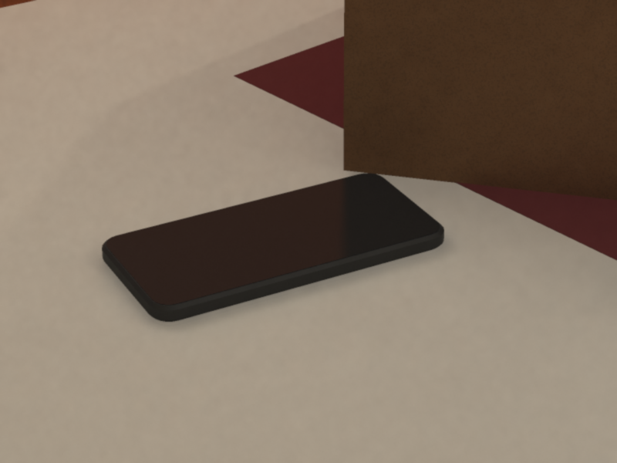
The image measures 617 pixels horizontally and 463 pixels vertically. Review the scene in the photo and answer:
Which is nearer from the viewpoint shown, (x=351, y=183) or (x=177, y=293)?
(x=177, y=293)

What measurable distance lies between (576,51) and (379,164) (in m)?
0.12

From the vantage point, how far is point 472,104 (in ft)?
2.69

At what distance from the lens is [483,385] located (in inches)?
27.20

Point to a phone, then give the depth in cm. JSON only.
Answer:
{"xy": [269, 245], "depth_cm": 77.3}

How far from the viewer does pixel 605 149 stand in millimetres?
814

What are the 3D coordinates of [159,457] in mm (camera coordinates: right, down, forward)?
(-56, 85, 651)

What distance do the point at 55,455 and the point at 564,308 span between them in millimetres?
230

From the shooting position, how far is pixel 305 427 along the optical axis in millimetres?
667

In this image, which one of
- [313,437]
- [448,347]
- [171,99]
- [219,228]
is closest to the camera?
[313,437]

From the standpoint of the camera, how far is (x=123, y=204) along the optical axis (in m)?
0.82

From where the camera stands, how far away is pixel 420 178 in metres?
0.85

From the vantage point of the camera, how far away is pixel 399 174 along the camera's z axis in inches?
33.37

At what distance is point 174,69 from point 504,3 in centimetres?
23.8

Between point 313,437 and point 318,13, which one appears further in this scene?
point 318,13

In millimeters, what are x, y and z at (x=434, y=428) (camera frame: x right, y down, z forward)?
(49, 76, 666)

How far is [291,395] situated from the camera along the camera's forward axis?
68.6cm

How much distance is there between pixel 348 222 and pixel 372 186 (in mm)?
37
